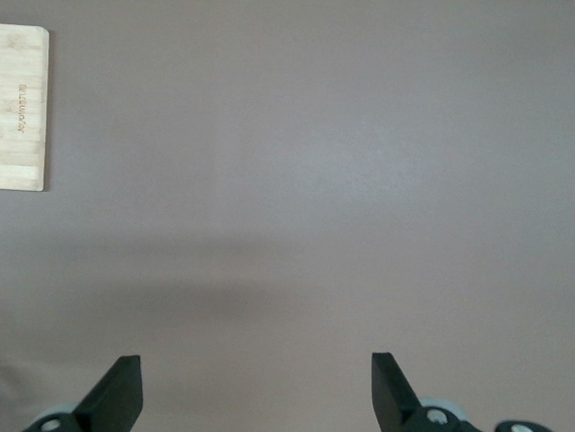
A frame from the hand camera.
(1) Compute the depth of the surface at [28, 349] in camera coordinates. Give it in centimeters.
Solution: roughly 59.7 cm
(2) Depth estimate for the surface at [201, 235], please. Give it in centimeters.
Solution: roughly 59.1 cm
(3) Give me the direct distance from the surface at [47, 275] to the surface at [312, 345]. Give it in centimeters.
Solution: roughly 42.1 cm
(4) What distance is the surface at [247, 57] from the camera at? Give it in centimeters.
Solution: roughly 58.0 cm
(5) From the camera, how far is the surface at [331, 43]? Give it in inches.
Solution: roughly 22.8 in
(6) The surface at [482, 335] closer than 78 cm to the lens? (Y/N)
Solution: Y
